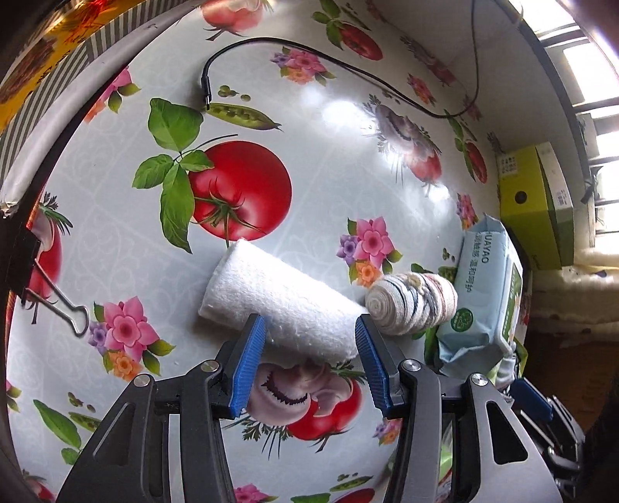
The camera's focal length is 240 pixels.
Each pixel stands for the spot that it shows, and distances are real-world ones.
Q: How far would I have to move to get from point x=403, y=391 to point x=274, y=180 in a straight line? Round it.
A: 14 centimetres.
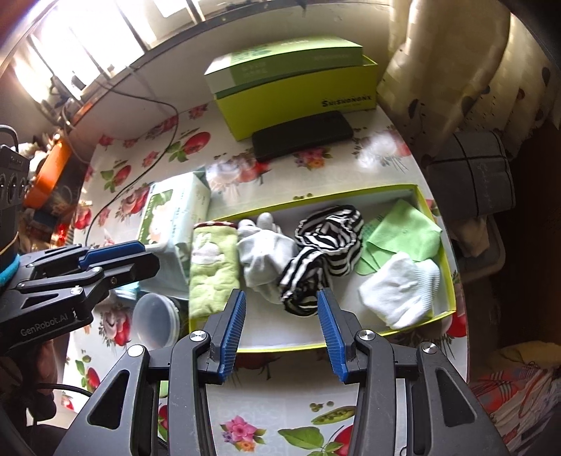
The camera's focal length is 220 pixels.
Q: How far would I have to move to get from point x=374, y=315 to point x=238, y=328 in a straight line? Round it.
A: 16 centimetres.
